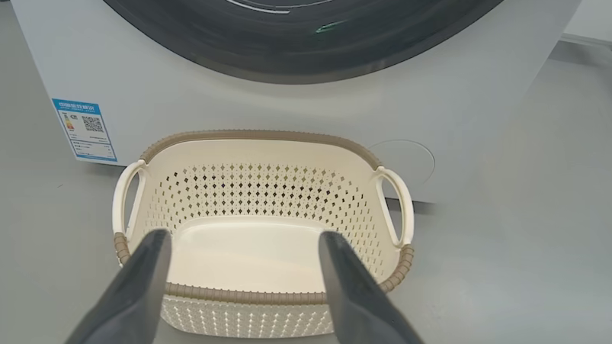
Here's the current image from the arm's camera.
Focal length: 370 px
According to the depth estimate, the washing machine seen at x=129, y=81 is 45.1 centimetres from the camera.
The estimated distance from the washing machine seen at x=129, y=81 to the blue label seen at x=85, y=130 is 12.5 centimetres.
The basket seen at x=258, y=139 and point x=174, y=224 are 16.2 centimetres apart.
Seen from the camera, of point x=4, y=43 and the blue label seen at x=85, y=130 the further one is point x=4, y=43.
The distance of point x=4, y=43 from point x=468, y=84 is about 100.4 centimetres.
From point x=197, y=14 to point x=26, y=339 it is 40.8 centimetres.
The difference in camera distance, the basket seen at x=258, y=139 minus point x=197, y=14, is 10.7 centimetres.
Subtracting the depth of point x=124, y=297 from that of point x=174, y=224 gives 40.8 centimetres.
